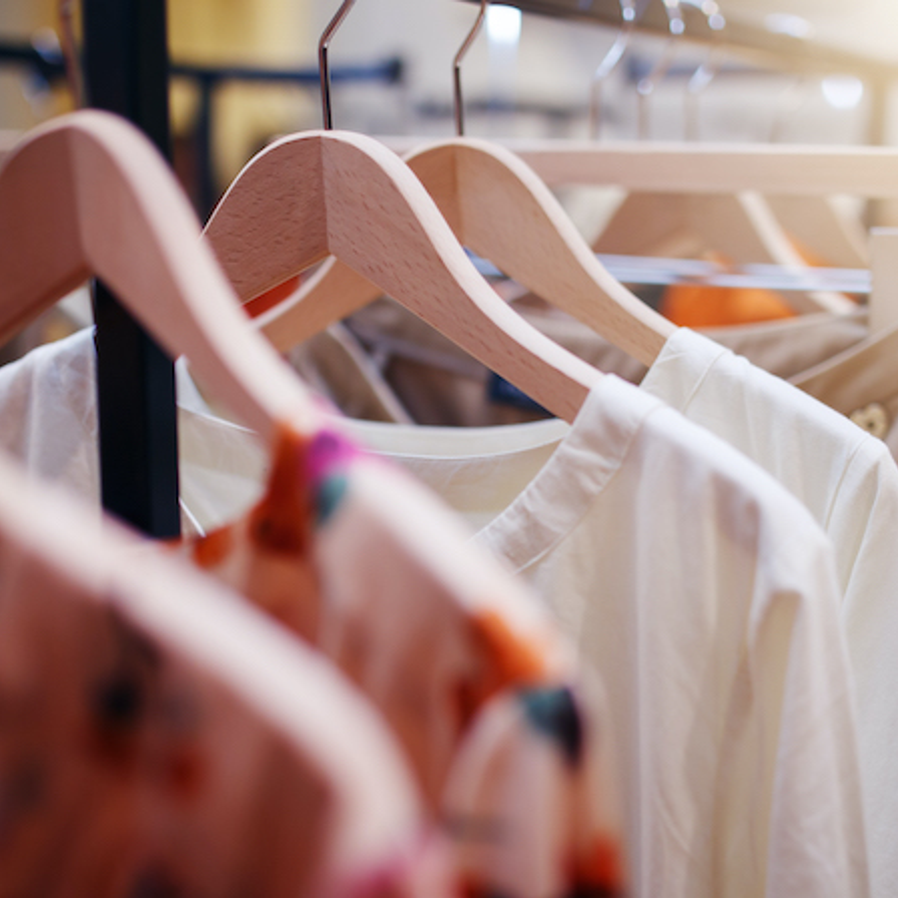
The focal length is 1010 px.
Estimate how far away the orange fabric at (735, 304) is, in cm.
96.5
